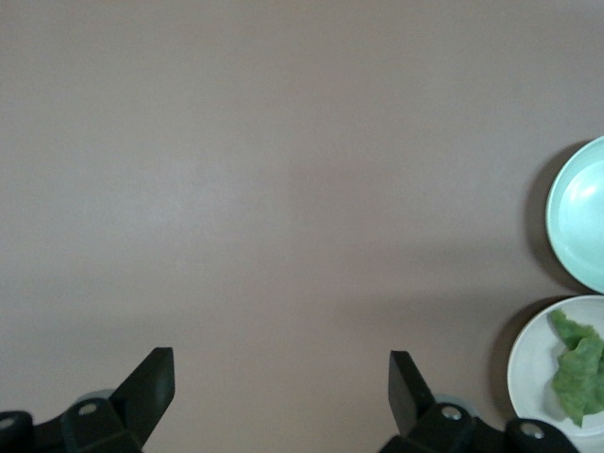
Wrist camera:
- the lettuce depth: 430 mm
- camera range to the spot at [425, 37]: 455 mm
